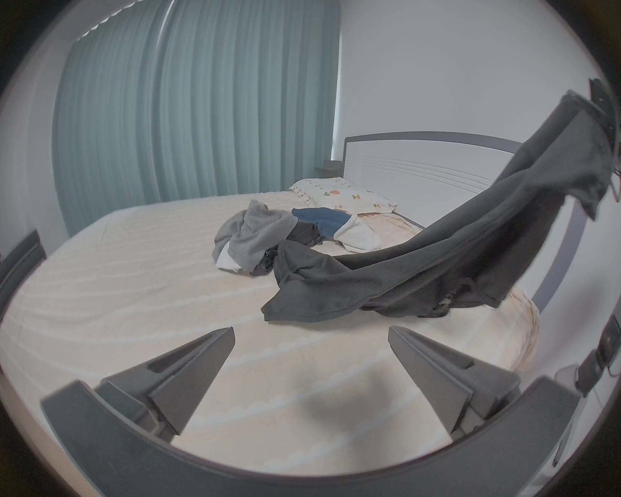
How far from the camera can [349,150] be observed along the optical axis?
116.3cm

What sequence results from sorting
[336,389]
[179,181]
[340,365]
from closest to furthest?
[336,389] → [340,365] → [179,181]

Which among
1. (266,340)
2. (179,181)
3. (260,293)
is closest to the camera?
(266,340)

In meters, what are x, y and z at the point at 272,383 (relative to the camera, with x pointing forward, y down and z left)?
(0.188, 0.186, 0.051)

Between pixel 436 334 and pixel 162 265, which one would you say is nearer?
pixel 436 334

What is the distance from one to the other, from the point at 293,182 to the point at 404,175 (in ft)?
3.66

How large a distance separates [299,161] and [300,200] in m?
0.75

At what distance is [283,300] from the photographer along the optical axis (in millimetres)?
283

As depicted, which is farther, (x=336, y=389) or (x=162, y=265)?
(x=162, y=265)

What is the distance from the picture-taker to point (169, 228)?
0.60m

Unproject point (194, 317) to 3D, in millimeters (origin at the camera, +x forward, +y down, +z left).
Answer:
(264, 131, 218)

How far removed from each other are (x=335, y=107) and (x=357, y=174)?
84.9 centimetres

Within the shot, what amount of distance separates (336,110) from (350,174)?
760 millimetres

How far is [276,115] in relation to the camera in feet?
3.98

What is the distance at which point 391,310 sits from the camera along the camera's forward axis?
272 mm

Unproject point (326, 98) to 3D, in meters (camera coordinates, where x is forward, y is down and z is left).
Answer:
(1.256, -1.410, -0.157)

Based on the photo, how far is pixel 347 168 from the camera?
1.23 meters

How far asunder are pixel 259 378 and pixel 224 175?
5.145 ft

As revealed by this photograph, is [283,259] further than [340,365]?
Yes

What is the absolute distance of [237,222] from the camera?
450 millimetres

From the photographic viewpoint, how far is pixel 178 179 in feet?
3.94

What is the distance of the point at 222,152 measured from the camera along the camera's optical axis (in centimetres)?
122.7

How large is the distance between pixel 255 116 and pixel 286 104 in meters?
0.30
